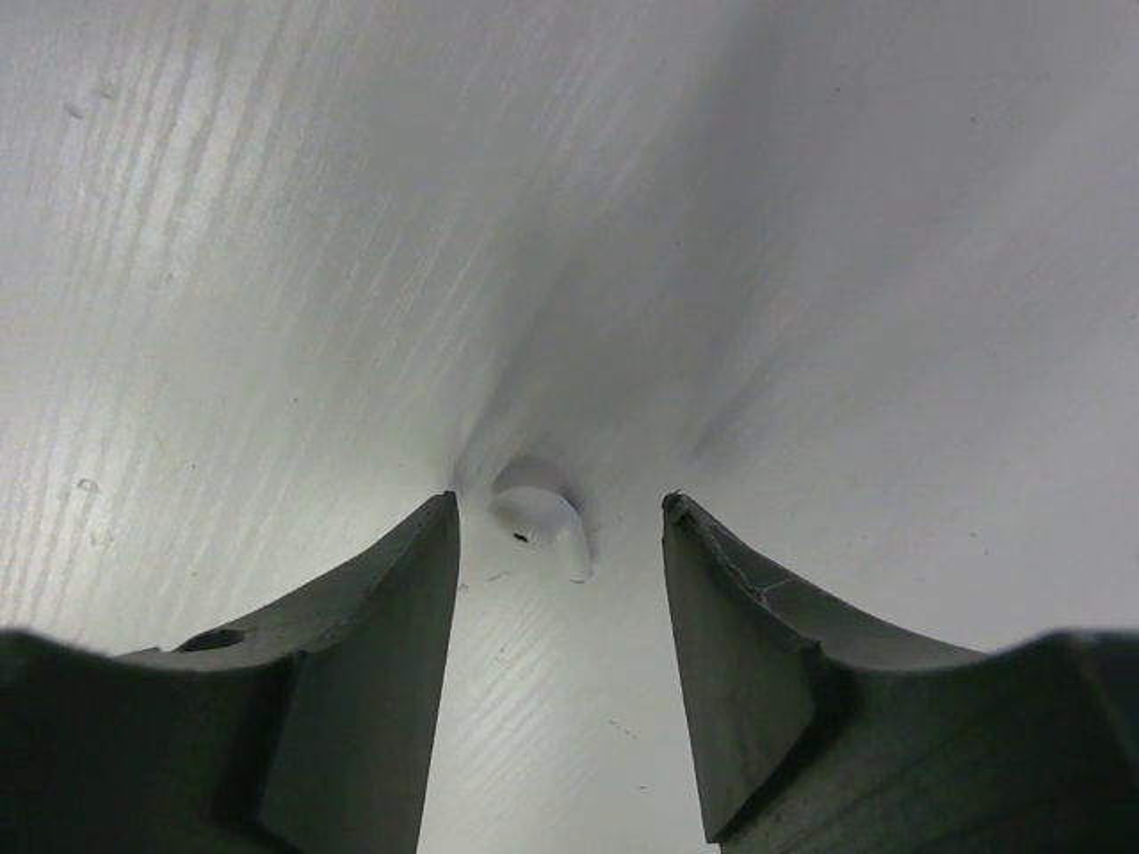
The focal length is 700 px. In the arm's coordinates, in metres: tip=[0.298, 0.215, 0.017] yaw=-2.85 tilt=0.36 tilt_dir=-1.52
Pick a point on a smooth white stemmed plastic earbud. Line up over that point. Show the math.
Smooth white stemmed plastic earbud: pixel (531, 515)
Spot straight below the gripper: (557, 485)
Gap right in the picture ≈ -0.006 m
Gap up in the picture ≈ -0.007 m
Picture right, in the arm's axes = (cos(yaw), sin(yaw)) = (cos(-2.85), sin(-2.85)) = (-0.958, -0.287)
Picture up, in the arm's axes = (-sin(yaw), cos(yaw)) = (0.287, -0.958)
Move = gap right × picture right + gap up × picture up = -0.006 × (-0.958, -0.287) + (-0.007) × (0.287, -0.958) = (0.004, 0.008) m
Target = tip + move = (0.298, 0.215) + (0.004, 0.008) = (0.302, 0.223) m
Length of the move = √(0.004² + 0.008²) = 0.009 m
Lined up already (within 0.02 m)? 0.009 < 0.02, so yes
